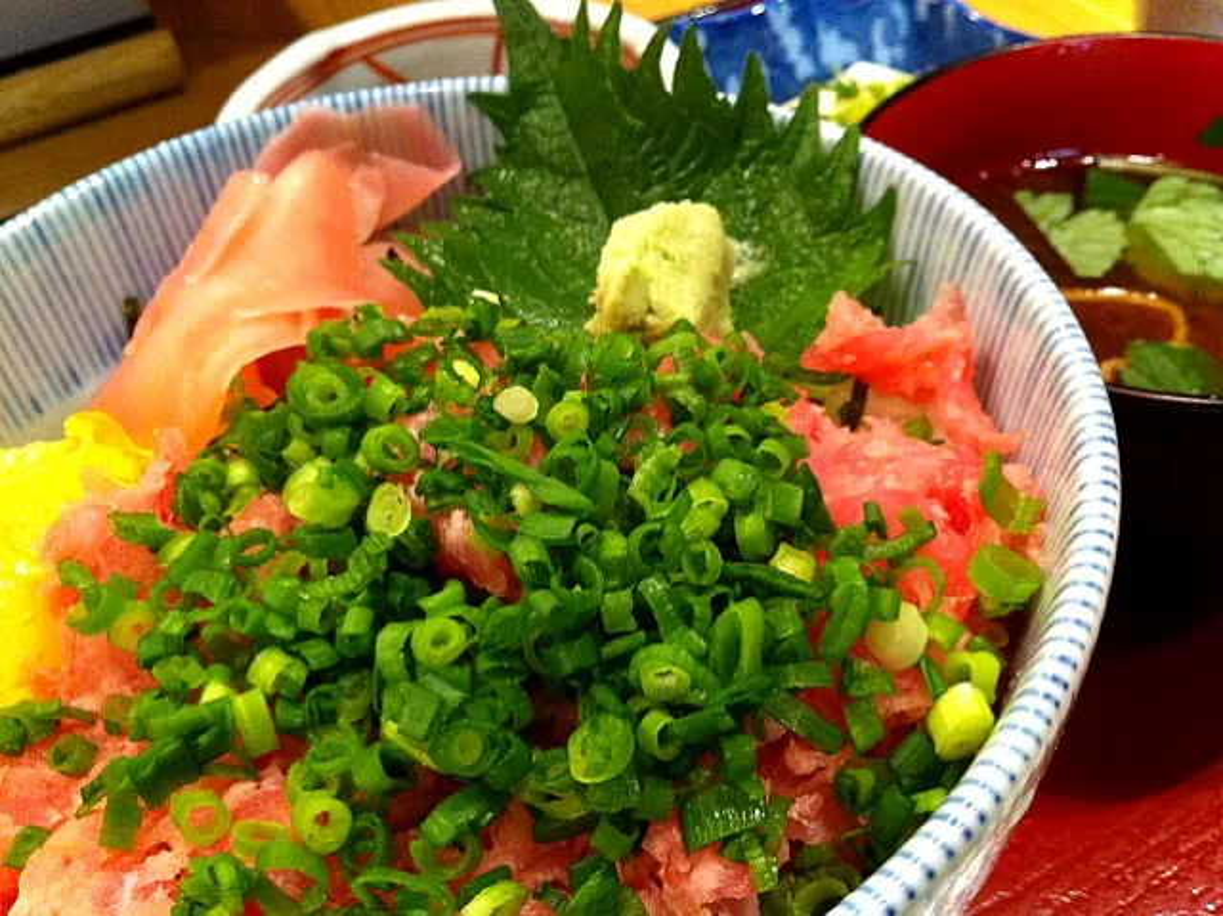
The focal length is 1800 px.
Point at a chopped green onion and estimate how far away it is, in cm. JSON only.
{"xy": [463, 815], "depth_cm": 21.5}
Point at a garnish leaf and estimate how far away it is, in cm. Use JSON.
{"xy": [1076, 232], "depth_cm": 33.0}
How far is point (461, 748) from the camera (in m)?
0.213
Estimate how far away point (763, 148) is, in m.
0.292
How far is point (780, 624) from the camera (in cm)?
22.2
